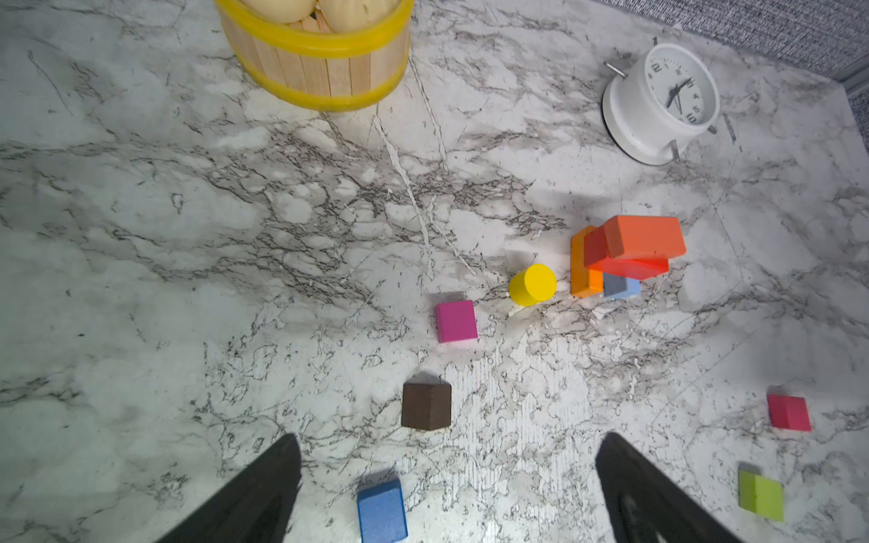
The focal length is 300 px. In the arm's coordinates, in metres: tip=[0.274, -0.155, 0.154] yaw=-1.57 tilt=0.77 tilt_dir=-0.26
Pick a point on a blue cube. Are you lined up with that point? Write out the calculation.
Blue cube: at (381, 510)
Where the gripper would land, going straight down: (396, 404)
Offset right in the picture ≈ -0.009 m
Offset up in the picture ≈ -0.061 m
Picture right, in the arm's axes = (cos(yaw), sin(yaw)) = (cos(-1.57), sin(-1.57)) = (0.001, -1.000)
Picture up, in the arm's axes = (-sin(yaw), cos(yaw)) = (1.000, 0.001)
Move = offset right × picture right + offset up × picture up = -0.009 × (0.001, -1.000) + (-0.061) × (1.000, 0.001) = (-0.061, 0.009) m
Target = tip + move = (0.274, -0.155) + (-0.061, 0.009) = (0.213, -0.146) m
Distance to move = √((-0.061)² + 0.009²) = 0.062 m
Lined up (within 0.02 m)? 0.062 ≥ 0.02, so no
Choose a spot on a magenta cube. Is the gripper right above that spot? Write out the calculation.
Magenta cube: at (456, 320)
Where the gripper would land, going straight down: (396, 404)
Offset right in the picture ≈ 0.044 m
Offset up in the picture ≈ 0.059 m
Picture right, in the arm's axes = (cos(yaw), sin(yaw)) = (cos(-1.57), sin(-1.57)) = (0.001, -1.000)
Picture up, in the arm's axes = (-sin(yaw), cos(yaw)) = (1.000, 0.001)
Move = offset right × picture right + offset up × picture up = 0.044 × (0.001, -1.000) + 0.059 × (1.000, 0.001) = (0.059, -0.044) m
Target = tip + move = (0.274, -0.155) + (0.059, -0.044) = (0.333, -0.199) m
Distance to move = √(0.059² + (-0.044)²) = 0.074 m
Lined up (within 0.02 m)? 0.074 ≥ 0.02, so no
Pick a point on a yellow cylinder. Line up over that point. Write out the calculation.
Yellow cylinder: at (532, 284)
Where the gripper would land, going straight down: (396, 404)
Offset right in the picture ≈ 0.105 m
Offset up in the picture ≈ 0.087 m
Picture right, in the arm's axes = (cos(yaw), sin(yaw)) = (cos(-1.57), sin(-1.57)) = (0.001, -1.000)
Picture up, in the arm's axes = (-sin(yaw), cos(yaw)) = (1.000, 0.001)
Move = offset right × picture right + offset up × picture up = 0.105 × (0.001, -1.000) + 0.087 × (1.000, 0.001) = (0.087, -0.105) m
Target = tip + move = (0.274, -0.155) + (0.087, -0.105) = (0.361, -0.260) m
Distance to move = √(0.087² + (-0.105)²) = 0.136 m
Lined up already (within 0.02 m)? 0.136 ≥ 0.02, so no
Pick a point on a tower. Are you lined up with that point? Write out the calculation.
Tower: at (644, 238)
Where the gripper would land, going straight down: (396, 404)
Offset right in the picture ≈ 0.176 m
Offset up in the picture ≈ 0.115 m
Picture right, in the arm's axes = (cos(yaw), sin(yaw)) = (cos(-1.57), sin(-1.57)) = (0.001, -1.000)
Picture up, in the arm's axes = (-sin(yaw), cos(yaw)) = (1.000, 0.001)
Move = offset right × picture right + offset up × picture up = 0.176 × (0.001, -1.000) + 0.115 × (1.000, 0.001) = (0.115, -0.176) m
Target = tip + move = (0.274, -0.155) + (0.115, -0.176) = (0.389, -0.331) m
Distance to move = √(0.115² + (-0.176)²) = 0.210 m
Lined up (within 0.02 m)? 0.210 ≥ 0.02, so no
